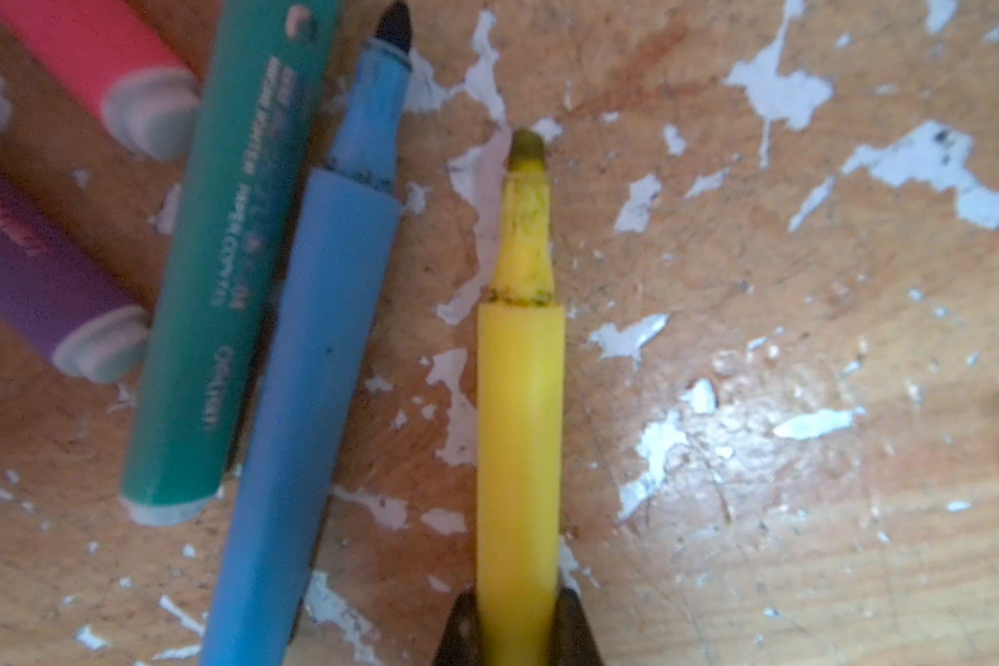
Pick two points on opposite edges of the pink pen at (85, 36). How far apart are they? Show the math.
True size ~ 1.5 cm
Opposite edges: (50, 71), (122, 0)
Size in the image = sqrt((122 - 50)**2 + (71 - 0)**2) = 101 px
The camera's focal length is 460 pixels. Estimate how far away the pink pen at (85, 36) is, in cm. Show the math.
Depth = focal length * true size / size in the image = 460 * 1.5 / 101 = 6.8 cm
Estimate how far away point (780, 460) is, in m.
0.092
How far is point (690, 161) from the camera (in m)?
0.082
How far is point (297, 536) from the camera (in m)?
0.085
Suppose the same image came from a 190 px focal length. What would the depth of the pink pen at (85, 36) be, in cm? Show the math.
Depth = focal length * true size / size in the image = 190 * 1.5 / 101 = 2.8 cm
